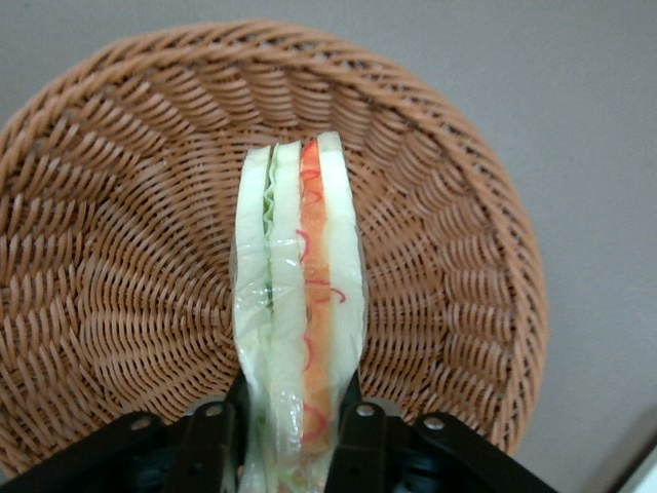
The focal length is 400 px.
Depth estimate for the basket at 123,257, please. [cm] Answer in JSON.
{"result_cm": 22.8}
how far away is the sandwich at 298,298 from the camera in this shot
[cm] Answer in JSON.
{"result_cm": 14.0}
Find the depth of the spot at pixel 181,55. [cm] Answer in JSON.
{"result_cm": 17.2}
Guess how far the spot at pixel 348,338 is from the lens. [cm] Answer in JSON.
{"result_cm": 13.9}
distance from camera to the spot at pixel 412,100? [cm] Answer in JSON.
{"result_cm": 17.4}
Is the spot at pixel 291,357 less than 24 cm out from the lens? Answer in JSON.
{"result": true}
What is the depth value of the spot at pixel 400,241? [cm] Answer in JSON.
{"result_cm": 22.8}
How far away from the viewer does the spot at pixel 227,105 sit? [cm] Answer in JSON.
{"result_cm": 20.3}
